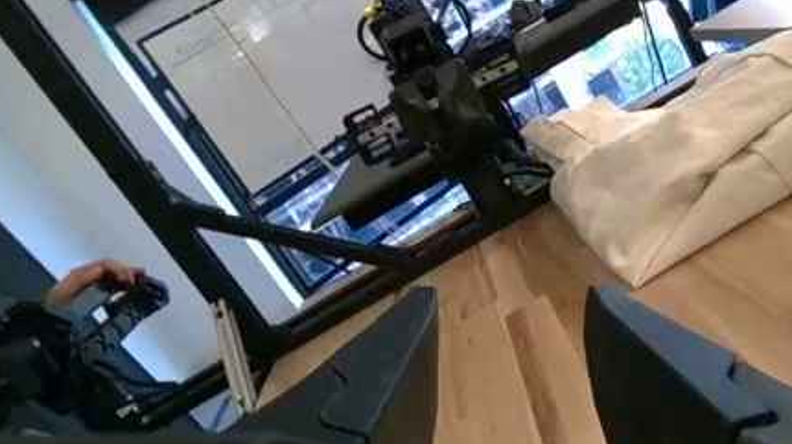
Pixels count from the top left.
- fingers to the white cloth at (711, 135) forward along the gripper's axis: 384 millimeters
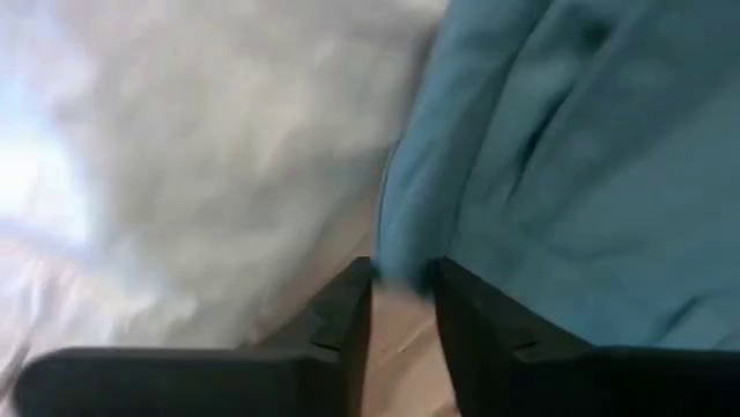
- fingers to the white cloth at (174, 174) forward along the gripper's axis: 20 millimeters
